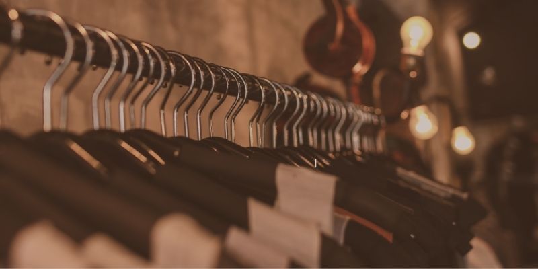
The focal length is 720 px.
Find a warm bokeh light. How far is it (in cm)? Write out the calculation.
Position in the image: (415, 35)
Endpoints: (411, 54), (420, 17)
Size in pixels = sqrt((420 - 411)^2 + (54 - 17)^2) = 38 px
True size ≈ 8.8 cm
Distance = focal length * true size / size in pixels = 720 * 8.8 / 38 = 166.7 cm
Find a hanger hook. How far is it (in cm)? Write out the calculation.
Position in the image: (59, 67)
Endpoints: (50, 130), (55, 13)
Size in pixels = sqrt((55 - 50)^2 + (130 - 13)^2) = 117 px
True size ≈ 9.0 cm
Distance = focal length * true size / size in pixels = 720 * 9.0 / 117 = 55.4 cm
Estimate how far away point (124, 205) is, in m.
0.474
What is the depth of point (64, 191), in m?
0.480
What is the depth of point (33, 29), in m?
0.537
